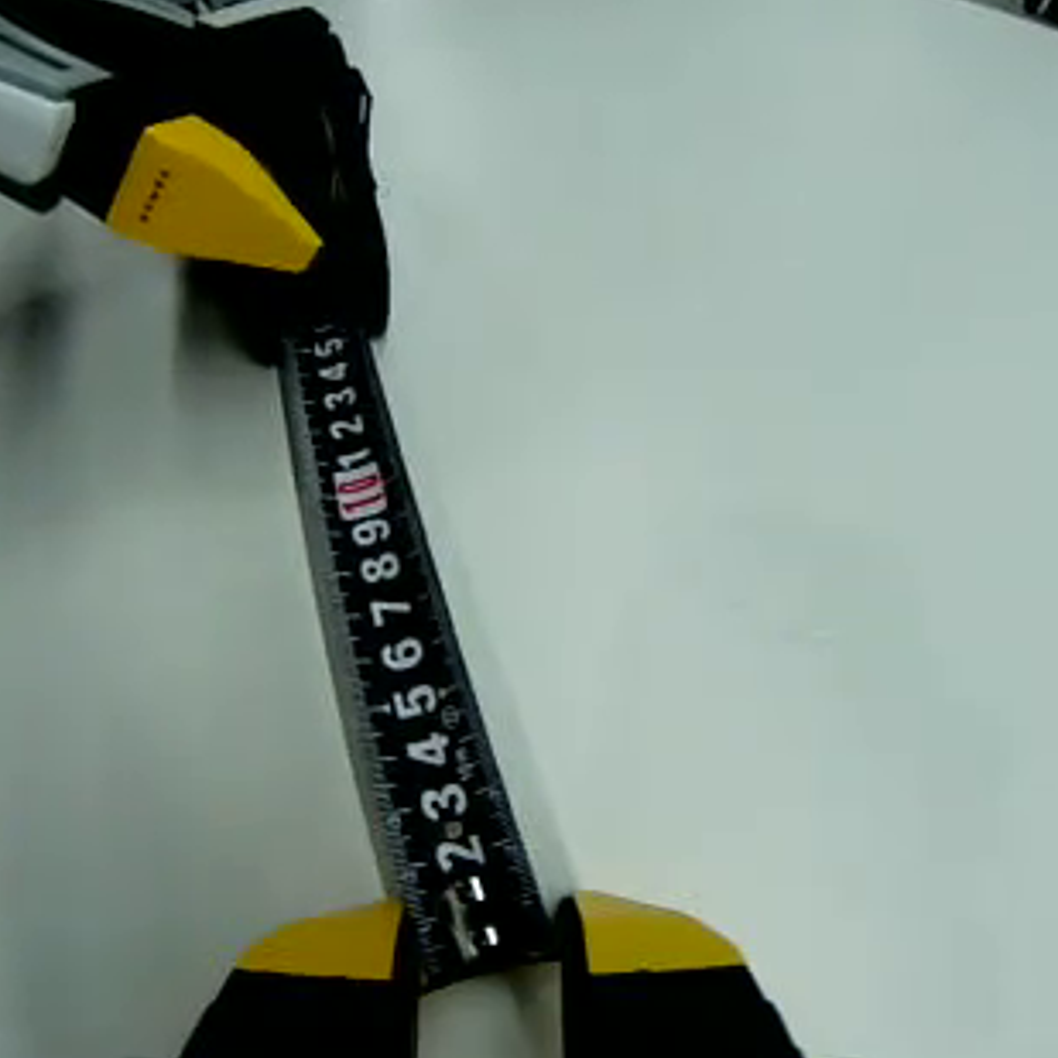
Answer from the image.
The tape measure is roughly 3 centimeters across.
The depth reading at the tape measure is 12 centimeters.
